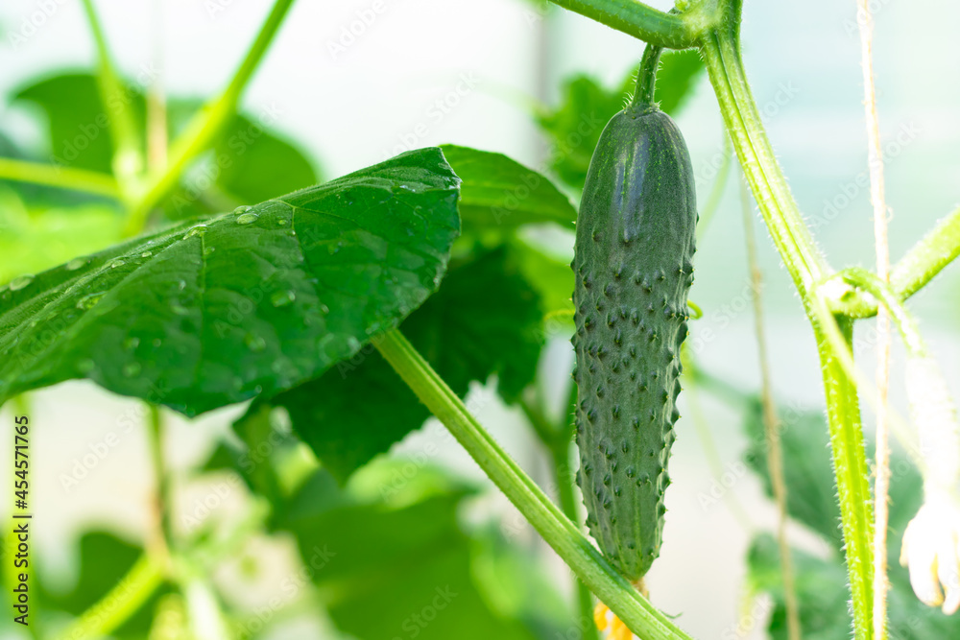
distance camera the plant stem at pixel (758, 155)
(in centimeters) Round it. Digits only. 21
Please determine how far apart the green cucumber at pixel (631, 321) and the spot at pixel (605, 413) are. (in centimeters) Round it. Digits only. 2
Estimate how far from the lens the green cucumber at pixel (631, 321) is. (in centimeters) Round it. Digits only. 21
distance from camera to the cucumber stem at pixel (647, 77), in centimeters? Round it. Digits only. 22
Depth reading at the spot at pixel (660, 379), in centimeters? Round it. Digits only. 21
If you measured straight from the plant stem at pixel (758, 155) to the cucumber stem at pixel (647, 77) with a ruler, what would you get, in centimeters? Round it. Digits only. 3
